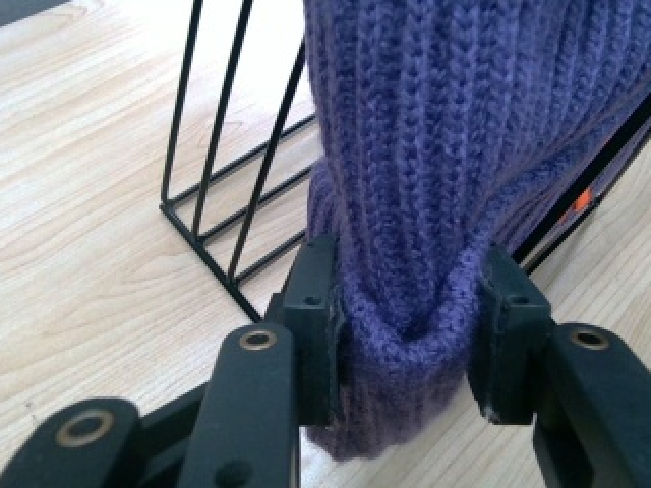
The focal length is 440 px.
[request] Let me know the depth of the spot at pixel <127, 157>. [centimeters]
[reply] About 26.4 cm.
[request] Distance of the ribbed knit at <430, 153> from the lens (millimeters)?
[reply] Close to 75 mm.
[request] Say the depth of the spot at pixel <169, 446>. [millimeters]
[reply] Close to 65 mm.
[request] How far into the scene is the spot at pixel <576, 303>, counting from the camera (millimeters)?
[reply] 216 mm.
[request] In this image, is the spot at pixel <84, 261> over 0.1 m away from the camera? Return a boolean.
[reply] True
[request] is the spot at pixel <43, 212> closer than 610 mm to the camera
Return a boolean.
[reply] True
